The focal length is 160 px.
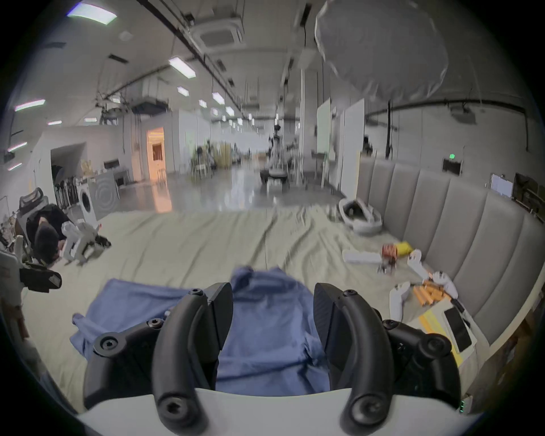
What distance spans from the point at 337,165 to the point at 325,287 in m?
3.816

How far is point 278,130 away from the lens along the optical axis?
364.0 cm

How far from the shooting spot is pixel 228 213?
910mm

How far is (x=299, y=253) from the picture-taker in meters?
0.564

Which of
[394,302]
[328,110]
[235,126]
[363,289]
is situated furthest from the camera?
[235,126]

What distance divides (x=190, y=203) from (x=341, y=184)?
3.111m

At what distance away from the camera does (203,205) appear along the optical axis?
107.82 inches

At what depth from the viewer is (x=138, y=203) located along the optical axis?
9.938 ft

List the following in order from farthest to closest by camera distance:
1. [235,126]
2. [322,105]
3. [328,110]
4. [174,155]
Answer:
1. [235,126]
2. [174,155]
3. [322,105]
4. [328,110]

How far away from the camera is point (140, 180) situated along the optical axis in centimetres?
537.4

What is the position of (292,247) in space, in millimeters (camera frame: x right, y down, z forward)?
(75, 108, 597)

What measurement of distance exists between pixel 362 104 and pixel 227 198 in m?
2.955

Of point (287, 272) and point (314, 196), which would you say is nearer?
point (287, 272)

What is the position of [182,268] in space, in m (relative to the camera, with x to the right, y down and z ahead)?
(-0.294, 0.164, 0.464)

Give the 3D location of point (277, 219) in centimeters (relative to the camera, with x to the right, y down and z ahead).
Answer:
(2.6, 0.4, 84.2)

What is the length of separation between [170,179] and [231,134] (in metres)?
3.165

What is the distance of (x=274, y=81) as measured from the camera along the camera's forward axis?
205.72 inches

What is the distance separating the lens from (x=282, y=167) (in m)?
4.198

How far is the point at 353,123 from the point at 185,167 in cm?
630.5

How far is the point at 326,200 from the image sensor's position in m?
2.891

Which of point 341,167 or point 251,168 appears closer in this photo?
point 341,167

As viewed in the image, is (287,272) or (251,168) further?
(251,168)

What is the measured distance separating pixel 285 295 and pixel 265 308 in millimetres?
62
